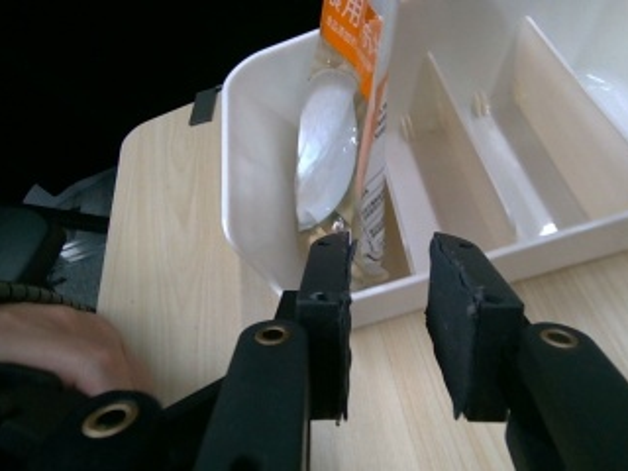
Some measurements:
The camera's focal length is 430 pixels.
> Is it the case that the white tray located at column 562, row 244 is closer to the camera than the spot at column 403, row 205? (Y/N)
Y
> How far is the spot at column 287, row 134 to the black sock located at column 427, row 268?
not visible
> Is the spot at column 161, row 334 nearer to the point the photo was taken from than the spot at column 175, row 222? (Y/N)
Y
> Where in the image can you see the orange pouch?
column 350, row 118
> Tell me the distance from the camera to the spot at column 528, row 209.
0.233 metres
